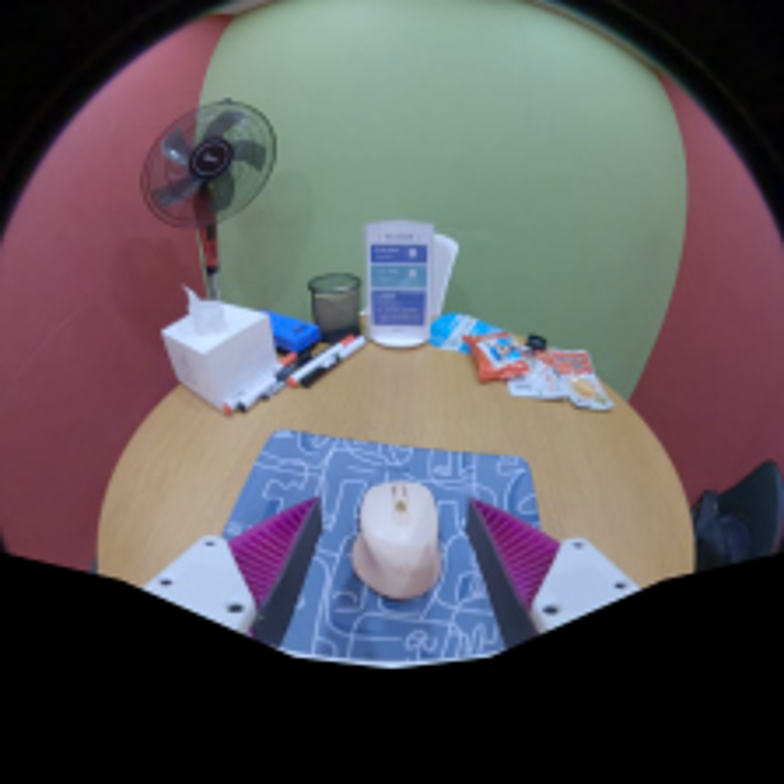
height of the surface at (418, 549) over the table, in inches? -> Its height is 1.7 inches.
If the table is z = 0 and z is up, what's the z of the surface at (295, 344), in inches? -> Its height is 1.1 inches.
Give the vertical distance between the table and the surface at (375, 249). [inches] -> Its height is 6.2 inches.
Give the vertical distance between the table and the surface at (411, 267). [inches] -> It's 5.2 inches up.
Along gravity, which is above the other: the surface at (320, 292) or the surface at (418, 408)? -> It's the surface at (320, 292).
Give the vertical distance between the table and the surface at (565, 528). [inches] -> Its height is 0.0 inches.
